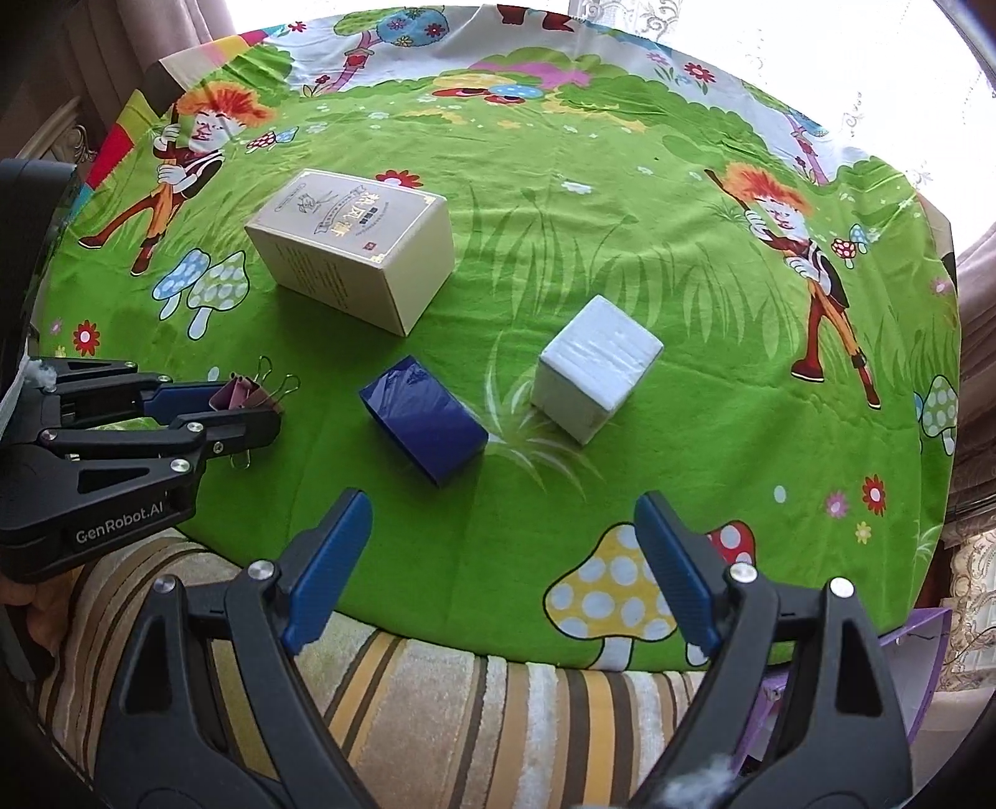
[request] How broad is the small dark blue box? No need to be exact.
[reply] The physical width of the small dark blue box comes out to 3 centimeters.
